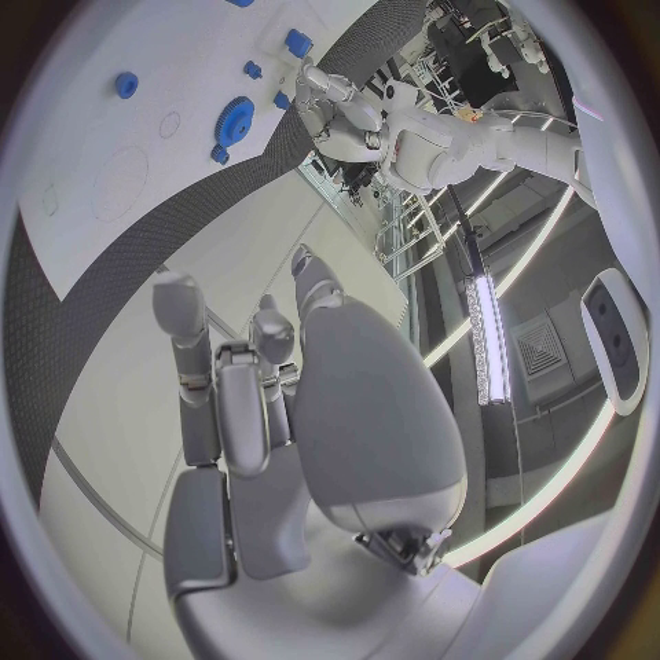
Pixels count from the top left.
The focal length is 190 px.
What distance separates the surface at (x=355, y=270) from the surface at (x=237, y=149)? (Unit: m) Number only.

1.348

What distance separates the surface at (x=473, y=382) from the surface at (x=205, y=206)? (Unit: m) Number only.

3.169

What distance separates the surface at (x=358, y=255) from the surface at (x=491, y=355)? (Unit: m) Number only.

1.213

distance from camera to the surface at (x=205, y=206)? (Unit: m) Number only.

0.296

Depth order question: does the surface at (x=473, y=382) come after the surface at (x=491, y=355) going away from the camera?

yes

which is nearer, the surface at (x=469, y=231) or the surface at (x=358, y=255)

surface at (x=469, y=231)

